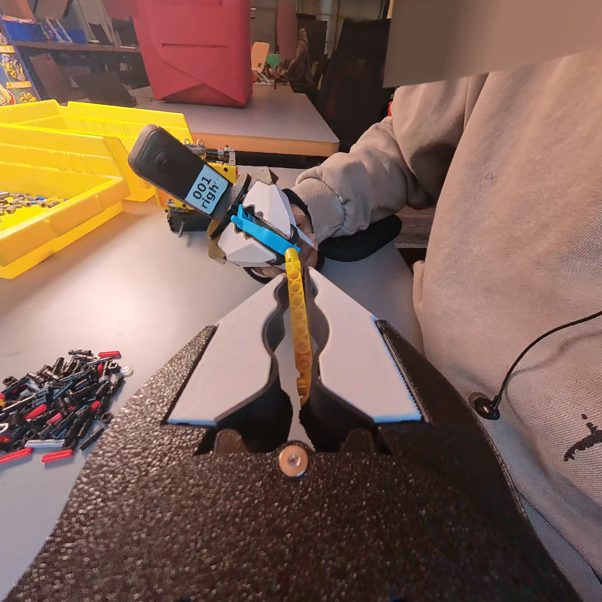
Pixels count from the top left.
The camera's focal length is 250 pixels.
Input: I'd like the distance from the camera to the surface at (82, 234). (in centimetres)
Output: The surface at (82, 234) sits about 35.2 cm away.
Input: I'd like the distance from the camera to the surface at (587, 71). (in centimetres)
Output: The surface at (587, 71) sits about 13.8 cm away.
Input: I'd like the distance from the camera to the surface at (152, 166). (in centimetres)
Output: The surface at (152, 166) sits about 21.7 cm away.
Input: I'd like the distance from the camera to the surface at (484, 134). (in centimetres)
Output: The surface at (484, 134) sits about 19.3 cm away.
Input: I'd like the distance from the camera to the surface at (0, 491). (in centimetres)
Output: The surface at (0, 491) sits about 15.3 cm away.
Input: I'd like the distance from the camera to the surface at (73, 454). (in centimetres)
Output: The surface at (73, 454) sits about 16.9 cm away.
